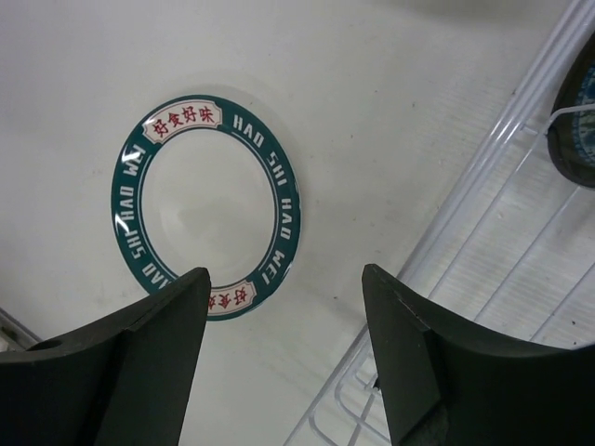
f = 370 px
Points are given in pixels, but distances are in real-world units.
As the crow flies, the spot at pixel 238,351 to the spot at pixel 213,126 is 0.188 m.
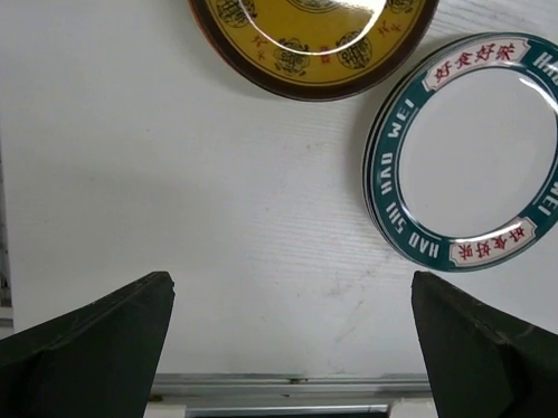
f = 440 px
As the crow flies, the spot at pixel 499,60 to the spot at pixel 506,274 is 0.197 m.
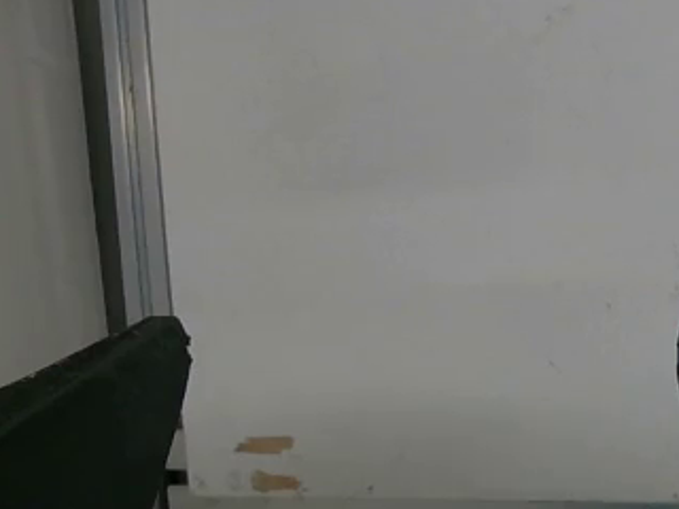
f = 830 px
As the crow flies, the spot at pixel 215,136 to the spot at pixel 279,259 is 0.068 m.
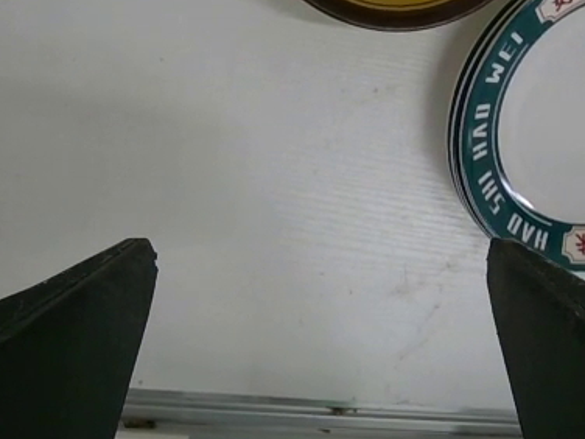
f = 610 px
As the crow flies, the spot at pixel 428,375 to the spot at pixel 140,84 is 0.262 m.
